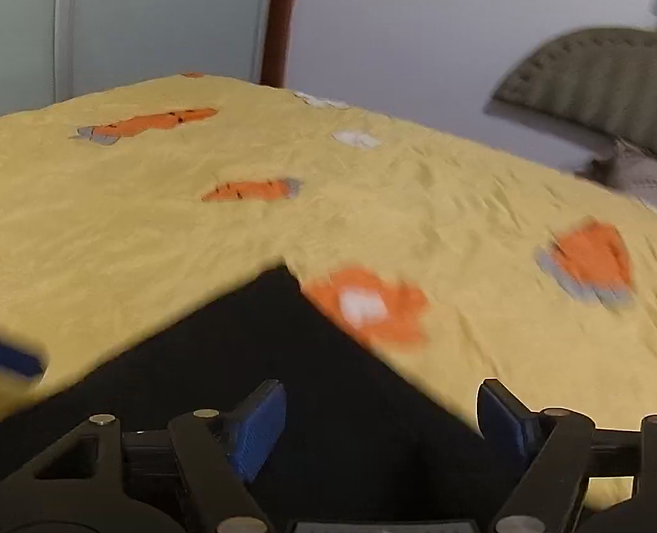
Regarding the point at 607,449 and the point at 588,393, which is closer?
the point at 607,449

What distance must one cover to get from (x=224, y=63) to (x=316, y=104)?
0.829 meters

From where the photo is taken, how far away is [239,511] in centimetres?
6.2

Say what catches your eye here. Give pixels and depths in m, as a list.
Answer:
- pants (276, 336): 0.254 m

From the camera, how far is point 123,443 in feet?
0.275

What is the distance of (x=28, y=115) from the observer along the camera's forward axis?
1.906ft

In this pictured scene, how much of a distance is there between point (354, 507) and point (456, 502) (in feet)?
0.135

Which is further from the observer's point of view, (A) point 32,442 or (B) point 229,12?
(B) point 229,12

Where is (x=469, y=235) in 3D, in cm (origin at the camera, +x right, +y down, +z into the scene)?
(12.9, -2.9, 42.2)

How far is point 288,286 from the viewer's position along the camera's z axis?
0.294m

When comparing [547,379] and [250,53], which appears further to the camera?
[250,53]

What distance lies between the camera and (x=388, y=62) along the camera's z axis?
4.598 feet

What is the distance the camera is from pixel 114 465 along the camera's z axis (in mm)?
72

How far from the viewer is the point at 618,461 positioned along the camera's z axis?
0.078 metres

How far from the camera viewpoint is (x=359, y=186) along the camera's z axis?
1.593ft

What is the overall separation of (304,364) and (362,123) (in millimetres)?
528

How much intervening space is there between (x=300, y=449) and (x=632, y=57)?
4.320 ft

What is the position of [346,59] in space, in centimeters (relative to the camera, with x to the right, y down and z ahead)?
(4.6, -68.4, 146.5)
